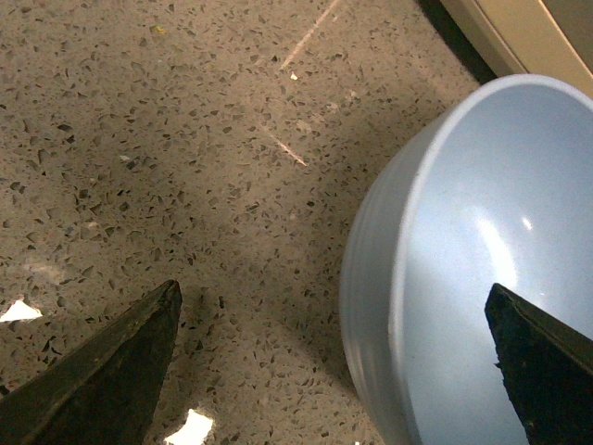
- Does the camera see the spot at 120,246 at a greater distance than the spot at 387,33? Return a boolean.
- False
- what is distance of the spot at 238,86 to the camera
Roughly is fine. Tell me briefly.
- Somewhere near 0.13 meters.
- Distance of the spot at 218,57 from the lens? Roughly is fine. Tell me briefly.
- Maybe 0.13 meters.
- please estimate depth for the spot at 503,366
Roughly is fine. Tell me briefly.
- Maybe 0.09 meters.
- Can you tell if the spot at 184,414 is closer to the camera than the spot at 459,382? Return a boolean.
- True
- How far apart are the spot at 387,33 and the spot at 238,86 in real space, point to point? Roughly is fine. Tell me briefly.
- 0.08 meters or so.
